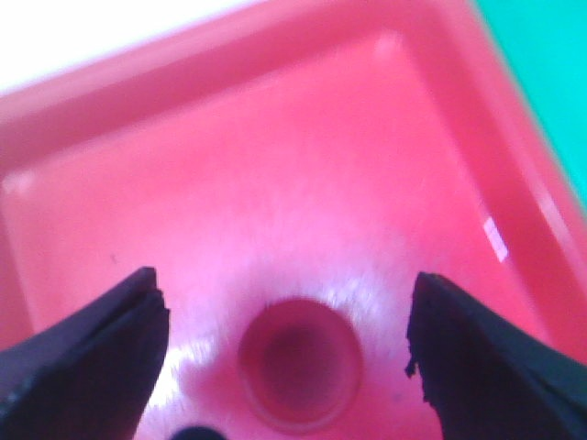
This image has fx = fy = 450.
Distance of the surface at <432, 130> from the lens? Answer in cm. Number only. 23.2
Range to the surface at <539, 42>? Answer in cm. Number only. 23.9
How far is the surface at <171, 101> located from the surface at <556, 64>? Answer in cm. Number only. 20.0
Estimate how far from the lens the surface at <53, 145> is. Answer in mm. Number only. 219
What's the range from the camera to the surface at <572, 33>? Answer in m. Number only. 0.242
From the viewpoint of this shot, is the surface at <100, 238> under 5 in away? no
